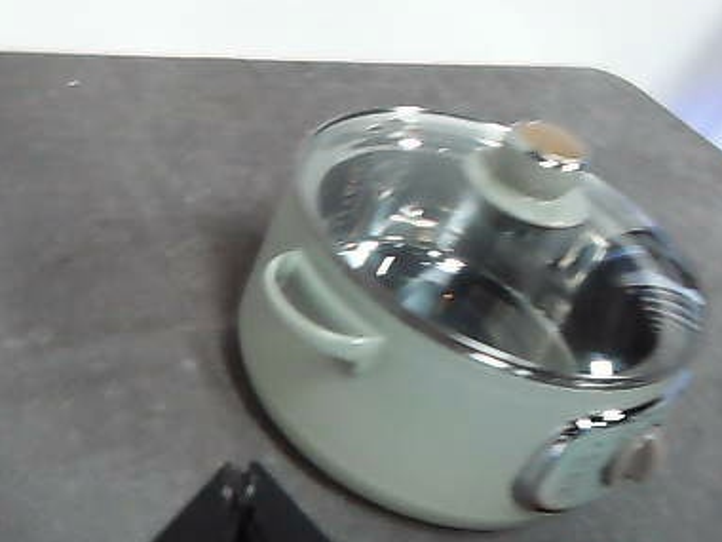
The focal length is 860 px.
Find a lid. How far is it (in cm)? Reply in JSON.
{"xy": [451, 250], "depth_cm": 56.6}
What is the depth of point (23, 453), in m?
0.454
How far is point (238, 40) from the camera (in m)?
0.870
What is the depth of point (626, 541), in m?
0.518
